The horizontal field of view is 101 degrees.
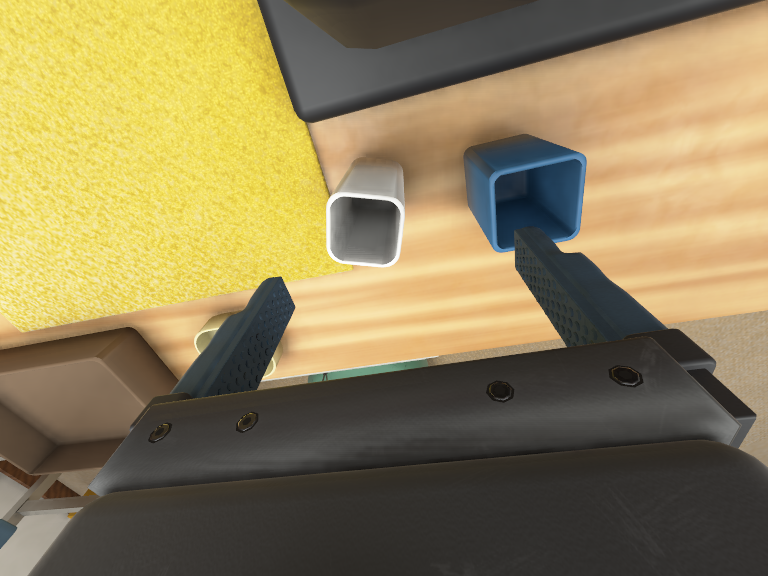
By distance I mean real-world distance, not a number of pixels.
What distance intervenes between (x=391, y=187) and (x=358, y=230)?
0.062m

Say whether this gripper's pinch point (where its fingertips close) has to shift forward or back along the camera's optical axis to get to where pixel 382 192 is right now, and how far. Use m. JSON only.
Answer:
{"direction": "forward", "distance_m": 0.044}

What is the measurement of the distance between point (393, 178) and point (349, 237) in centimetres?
5.6

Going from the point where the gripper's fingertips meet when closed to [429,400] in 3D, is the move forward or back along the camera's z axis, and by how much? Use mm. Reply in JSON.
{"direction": "back", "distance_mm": 94}

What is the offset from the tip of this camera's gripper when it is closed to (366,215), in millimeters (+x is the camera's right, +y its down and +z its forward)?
(-22, -60, 142)

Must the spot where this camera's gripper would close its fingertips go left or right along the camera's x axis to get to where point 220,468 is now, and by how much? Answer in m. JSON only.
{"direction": "left", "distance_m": 0.035}

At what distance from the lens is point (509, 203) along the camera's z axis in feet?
0.970

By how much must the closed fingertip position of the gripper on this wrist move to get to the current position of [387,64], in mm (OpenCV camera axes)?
(-3, -150, 69)

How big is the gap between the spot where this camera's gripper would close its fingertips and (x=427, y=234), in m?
0.189

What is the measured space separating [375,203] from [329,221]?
0.120 m

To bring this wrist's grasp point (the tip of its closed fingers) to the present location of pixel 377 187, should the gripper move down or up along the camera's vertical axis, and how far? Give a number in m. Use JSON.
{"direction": "up", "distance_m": 0.058}

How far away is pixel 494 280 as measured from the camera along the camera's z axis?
1.172 feet

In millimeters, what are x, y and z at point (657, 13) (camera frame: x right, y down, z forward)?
(176, -176, 202)

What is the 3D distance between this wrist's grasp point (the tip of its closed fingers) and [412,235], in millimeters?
188

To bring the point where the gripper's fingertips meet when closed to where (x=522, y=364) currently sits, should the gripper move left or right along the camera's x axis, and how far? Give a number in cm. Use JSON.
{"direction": "right", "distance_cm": 2.1}

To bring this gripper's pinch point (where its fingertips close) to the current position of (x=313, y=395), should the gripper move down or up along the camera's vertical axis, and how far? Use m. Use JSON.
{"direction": "down", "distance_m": 0.031}

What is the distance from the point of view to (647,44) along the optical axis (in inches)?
9.47

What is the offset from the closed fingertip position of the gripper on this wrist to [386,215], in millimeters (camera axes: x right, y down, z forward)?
(-3, -61, 147)

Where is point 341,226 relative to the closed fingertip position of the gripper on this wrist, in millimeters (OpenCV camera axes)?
(-39, -41, 97)

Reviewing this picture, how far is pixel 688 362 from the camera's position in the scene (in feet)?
0.214
